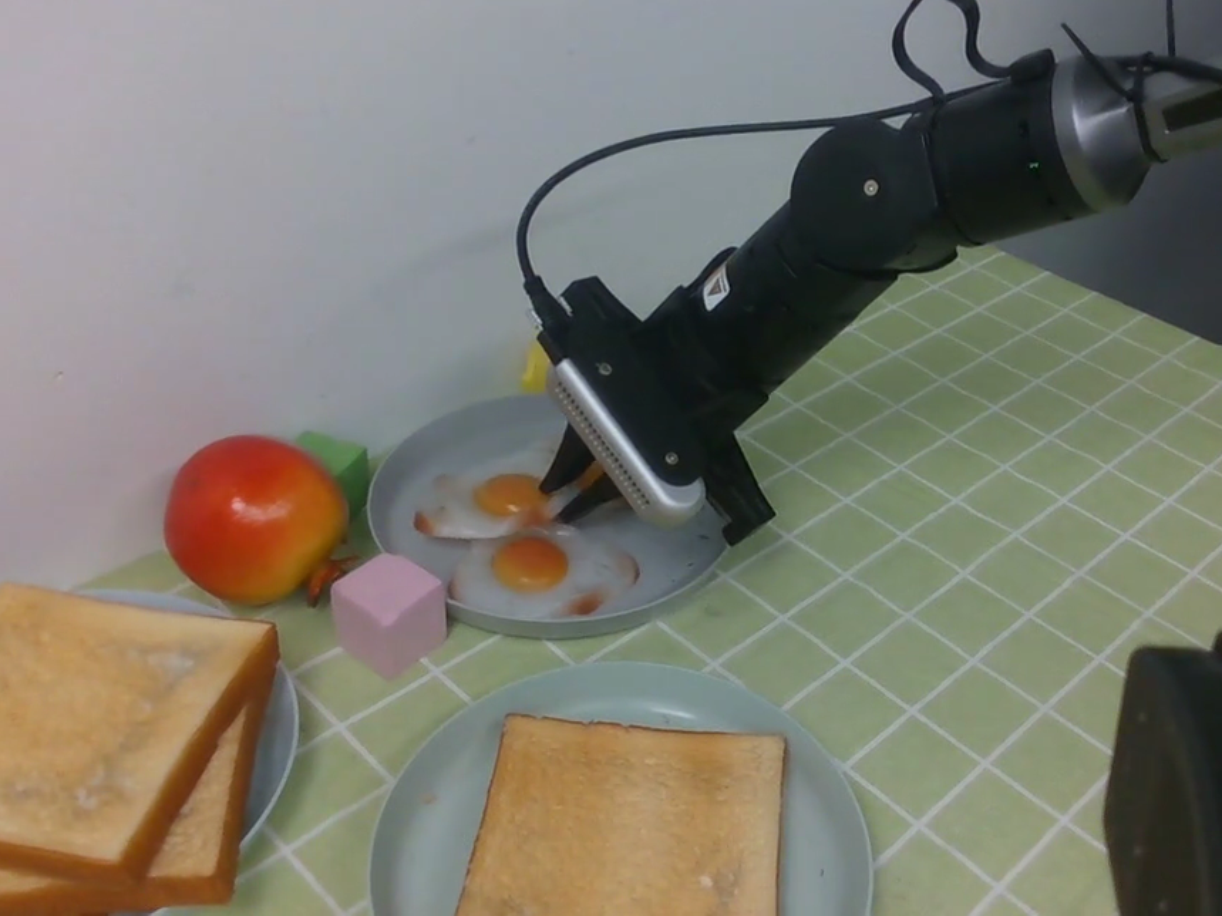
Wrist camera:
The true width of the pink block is 0.051m.
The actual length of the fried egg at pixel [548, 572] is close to 0.091m.
